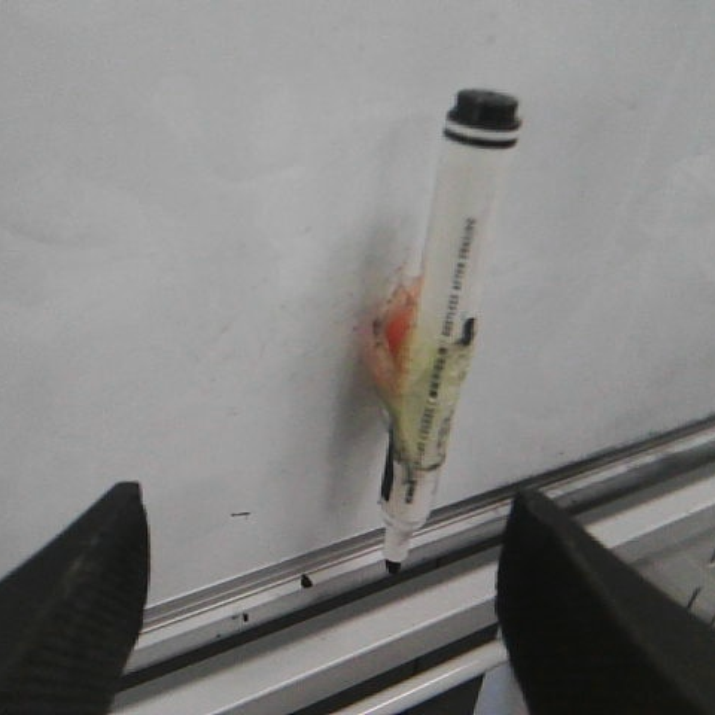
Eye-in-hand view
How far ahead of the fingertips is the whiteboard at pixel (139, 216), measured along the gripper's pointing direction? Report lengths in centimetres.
5.0
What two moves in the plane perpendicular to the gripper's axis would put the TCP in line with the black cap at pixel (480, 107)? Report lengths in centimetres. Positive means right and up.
3.1, 6.1
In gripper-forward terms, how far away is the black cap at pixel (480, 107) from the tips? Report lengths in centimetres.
5.4
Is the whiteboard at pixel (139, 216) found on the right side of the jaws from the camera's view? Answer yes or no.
no
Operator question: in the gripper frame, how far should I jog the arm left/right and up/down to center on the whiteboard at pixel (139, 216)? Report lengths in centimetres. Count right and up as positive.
-3.7, 4.1
